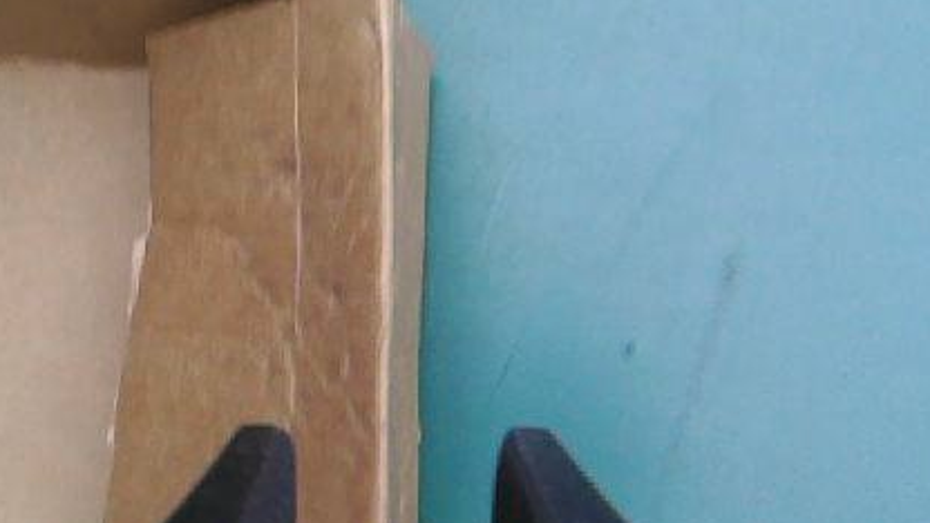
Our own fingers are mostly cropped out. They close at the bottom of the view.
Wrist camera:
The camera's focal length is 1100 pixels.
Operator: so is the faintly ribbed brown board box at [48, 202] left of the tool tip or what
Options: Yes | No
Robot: Yes
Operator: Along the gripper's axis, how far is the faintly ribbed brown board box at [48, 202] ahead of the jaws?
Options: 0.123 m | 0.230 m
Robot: 0.230 m
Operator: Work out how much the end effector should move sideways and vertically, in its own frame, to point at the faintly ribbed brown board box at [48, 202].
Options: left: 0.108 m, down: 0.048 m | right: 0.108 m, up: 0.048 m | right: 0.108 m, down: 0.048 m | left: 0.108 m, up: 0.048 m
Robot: left: 0.108 m, down: 0.048 m
